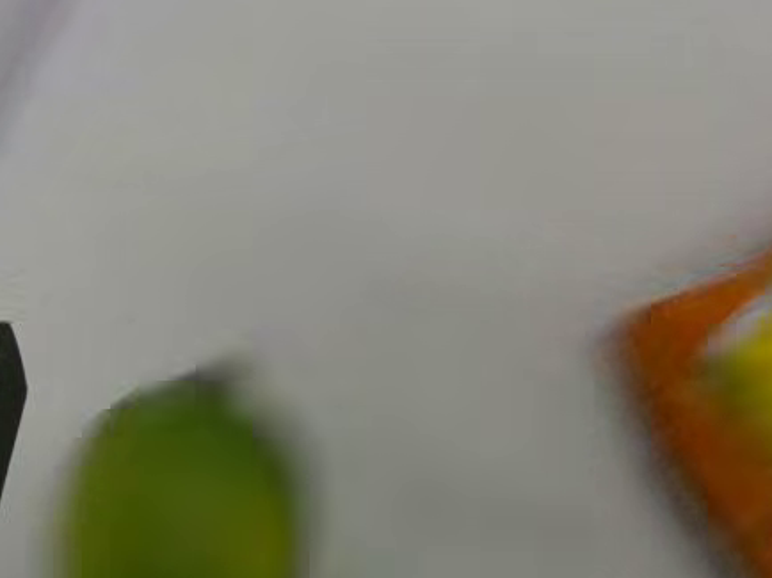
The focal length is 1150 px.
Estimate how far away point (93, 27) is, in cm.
40.7
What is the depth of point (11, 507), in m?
0.357
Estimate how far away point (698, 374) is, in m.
0.240
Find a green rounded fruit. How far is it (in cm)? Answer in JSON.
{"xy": [180, 539], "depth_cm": 27.2}
